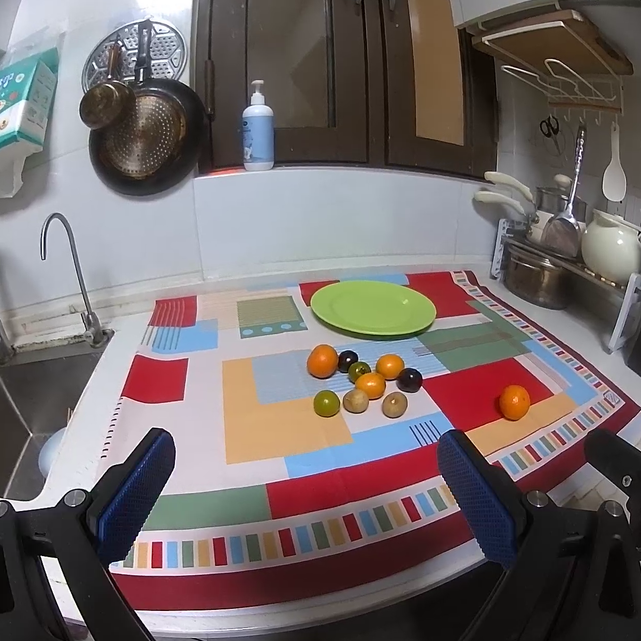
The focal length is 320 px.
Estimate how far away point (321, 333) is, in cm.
49.5
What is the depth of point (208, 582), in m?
0.18
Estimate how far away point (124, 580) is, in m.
0.16
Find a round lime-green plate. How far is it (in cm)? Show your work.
Position in the image: (368, 308)
Opposite edges: (310, 304), (435, 311)
Apparent size = √((435 - 310)² + (311 - 304)²) = 125 px
Real size ≈ 21.8 cm
Distance = focal length · real size / apparent size = 320 · 21.8 / 125 = 55.8 cm
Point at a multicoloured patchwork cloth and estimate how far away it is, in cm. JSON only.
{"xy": [282, 501], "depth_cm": 24.5}
